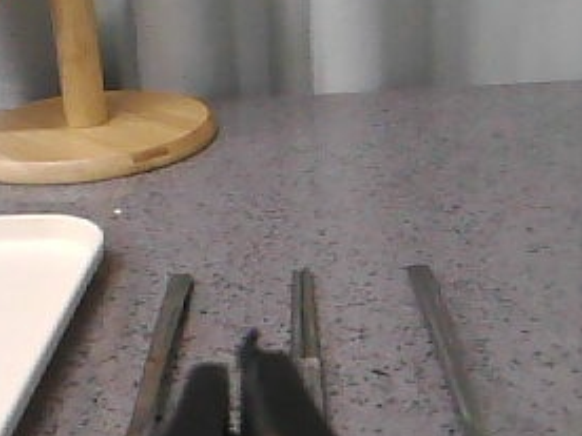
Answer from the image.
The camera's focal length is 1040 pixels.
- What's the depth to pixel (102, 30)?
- about 68.0 centimetres
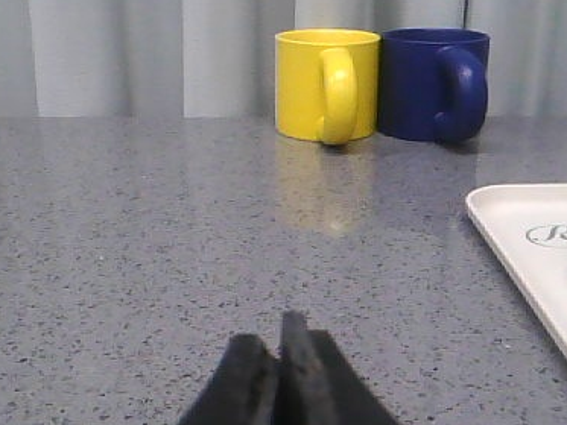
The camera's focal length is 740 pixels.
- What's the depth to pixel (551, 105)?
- about 70.9 centimetres
